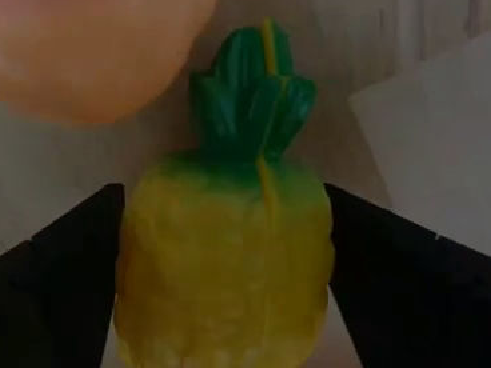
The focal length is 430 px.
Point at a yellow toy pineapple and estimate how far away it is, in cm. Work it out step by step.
Pixel: (224, 267)
Endpoints: (134, 194), (324, 194)
Size in the image = 324 - 134 = 190 px
Actual size ≈ 3.8 cm
Distance = focal length * actual size / size in the image = 430 * 3.8 / 190 = 8.6 cm
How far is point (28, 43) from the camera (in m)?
0.06
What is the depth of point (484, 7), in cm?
10.3
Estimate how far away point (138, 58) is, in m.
0.07
